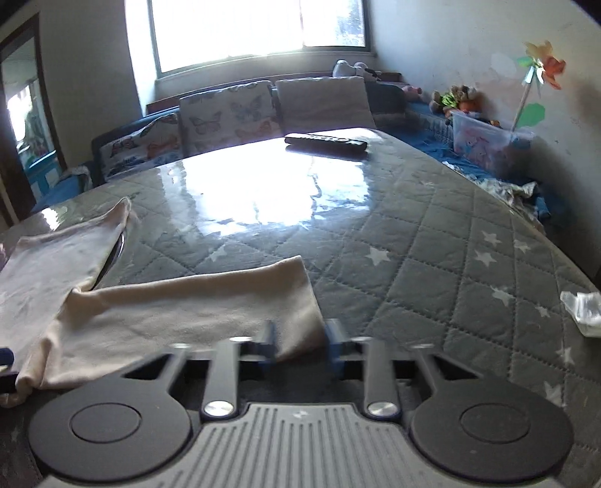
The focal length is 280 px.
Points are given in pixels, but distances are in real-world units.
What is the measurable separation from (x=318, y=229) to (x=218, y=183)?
20.5 centimetres

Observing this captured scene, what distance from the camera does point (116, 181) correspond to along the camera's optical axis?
502mm

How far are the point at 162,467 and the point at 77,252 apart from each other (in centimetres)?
37.6

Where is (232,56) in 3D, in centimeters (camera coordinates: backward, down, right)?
(-203.8, -190.0, -64.7)

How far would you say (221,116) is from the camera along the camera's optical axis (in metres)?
1.507

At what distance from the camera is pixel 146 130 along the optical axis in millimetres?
1437

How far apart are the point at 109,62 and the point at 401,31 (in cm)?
229.1

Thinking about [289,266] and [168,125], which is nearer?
[289,266]

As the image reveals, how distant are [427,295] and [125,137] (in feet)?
6.362

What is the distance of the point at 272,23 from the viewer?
1.904 meters

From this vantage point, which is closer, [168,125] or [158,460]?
[158,460]

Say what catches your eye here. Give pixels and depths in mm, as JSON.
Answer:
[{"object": "cuff", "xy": [296, 300], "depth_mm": 169}]

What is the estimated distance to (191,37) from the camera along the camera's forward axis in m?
1.824

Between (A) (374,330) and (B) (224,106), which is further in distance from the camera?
(B) (224,106)

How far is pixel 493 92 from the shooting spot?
1088 millimetres

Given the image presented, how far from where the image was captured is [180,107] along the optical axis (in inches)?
57.90

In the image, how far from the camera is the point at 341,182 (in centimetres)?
34.7

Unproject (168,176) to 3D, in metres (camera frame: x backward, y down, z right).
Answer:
(-0.450, -0.151, -0.242)
